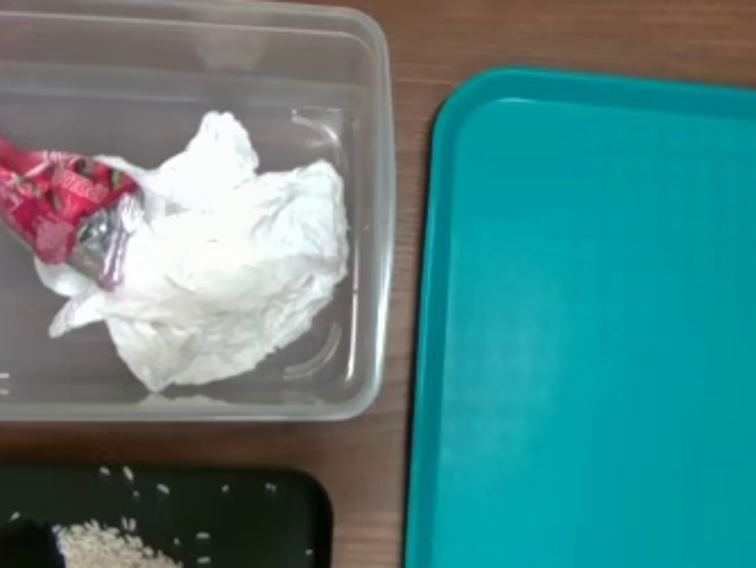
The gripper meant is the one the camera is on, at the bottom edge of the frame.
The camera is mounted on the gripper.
Prompt: How far ahead of the fingertips is the teal tray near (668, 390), measured along the gripper's pointing direction?
Response: approximately 29.5 cm

Prompt: How far ahead of the fingertips is the red wrapper, measured along the gripper's pointing direction?
Response: approximately 27.8 cm

Prompt: how far sideways is the teal tray from the tool tip
Response: right 14.8 cm

Prompt: What side-to-side motion aligns the claw with the red wrapper?
Response: left 18.2 cm

